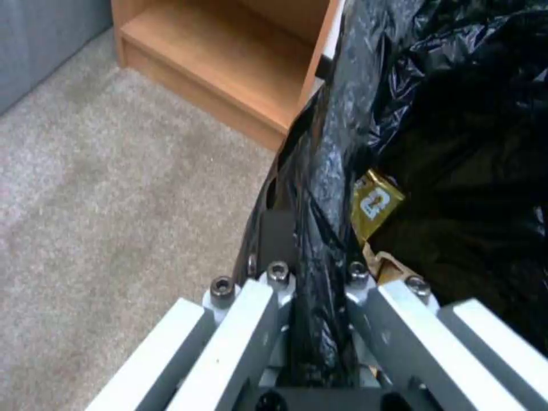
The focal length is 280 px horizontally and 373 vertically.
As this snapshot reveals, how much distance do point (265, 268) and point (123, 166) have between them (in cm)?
46.7

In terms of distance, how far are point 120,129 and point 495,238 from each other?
0.566 metres

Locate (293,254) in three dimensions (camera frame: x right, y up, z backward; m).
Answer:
(0.008, -0.014, -0.107)

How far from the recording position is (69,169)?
0.457 metres

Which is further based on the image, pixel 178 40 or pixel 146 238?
pixel 178 40

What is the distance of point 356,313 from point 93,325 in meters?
0.386

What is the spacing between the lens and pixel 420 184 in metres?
0.243

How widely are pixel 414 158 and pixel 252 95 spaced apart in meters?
0.397

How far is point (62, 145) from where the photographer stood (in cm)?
47.2

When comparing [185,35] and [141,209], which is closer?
[141,209]

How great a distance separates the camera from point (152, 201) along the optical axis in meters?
0.472

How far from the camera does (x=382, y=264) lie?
0.273m

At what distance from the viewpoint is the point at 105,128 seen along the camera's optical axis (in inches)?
20.25

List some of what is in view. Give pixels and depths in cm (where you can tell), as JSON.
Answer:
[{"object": "gold-brown snack wrapper", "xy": [374, 202], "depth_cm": 27.0}, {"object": "liner", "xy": [343, 115]}]

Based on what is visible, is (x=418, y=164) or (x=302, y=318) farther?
(x=418, y=164)

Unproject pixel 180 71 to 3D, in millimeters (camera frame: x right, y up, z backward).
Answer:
(-185, 200, -558)

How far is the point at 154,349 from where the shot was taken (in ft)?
0.227

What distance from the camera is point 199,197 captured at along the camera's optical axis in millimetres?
501
